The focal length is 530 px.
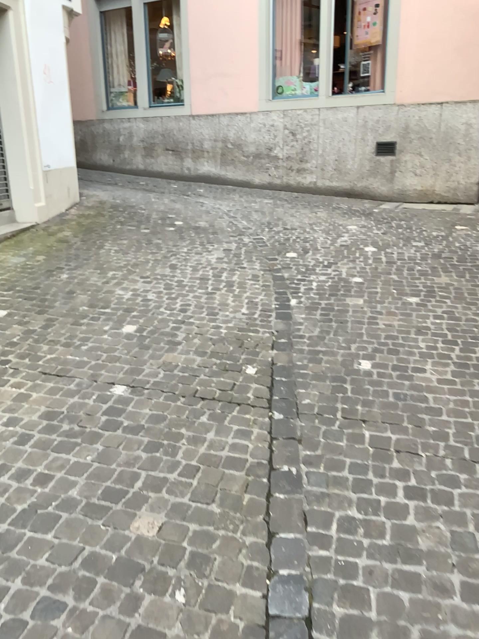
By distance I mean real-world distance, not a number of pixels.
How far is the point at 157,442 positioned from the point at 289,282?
2.27m

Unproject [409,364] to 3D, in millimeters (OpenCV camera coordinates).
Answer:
(974, 296, 3049)

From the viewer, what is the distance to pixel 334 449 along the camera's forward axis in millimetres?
2338

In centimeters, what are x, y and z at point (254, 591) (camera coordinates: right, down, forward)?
(5, 88, 168)

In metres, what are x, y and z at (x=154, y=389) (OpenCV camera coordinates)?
(-0.44, 0.41, 2.82)

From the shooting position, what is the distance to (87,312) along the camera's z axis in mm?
3801

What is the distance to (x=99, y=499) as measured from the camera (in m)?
2.05

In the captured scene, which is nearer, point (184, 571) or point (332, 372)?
point (184, 571)

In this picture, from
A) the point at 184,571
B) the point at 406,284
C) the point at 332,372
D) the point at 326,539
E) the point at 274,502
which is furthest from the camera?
the point at 406,284

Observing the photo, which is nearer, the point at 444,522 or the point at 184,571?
the point at 184,571

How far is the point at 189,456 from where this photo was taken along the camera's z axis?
2.30 metres

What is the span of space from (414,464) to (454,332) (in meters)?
1.47

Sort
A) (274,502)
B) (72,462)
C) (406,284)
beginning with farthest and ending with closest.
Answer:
(406,284)
(72,462)
(274,502)

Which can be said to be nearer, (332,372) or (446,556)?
(446,556)

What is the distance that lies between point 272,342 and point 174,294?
3.53 ft

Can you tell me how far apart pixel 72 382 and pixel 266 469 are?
124cm

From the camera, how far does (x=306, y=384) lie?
113 inches

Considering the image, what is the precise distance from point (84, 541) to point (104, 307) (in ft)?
7.37

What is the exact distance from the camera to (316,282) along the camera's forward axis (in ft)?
14.3

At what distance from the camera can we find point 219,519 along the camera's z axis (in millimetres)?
1970

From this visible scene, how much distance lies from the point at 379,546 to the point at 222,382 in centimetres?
129

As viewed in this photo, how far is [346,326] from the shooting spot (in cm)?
356

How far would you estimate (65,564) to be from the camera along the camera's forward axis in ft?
5.77
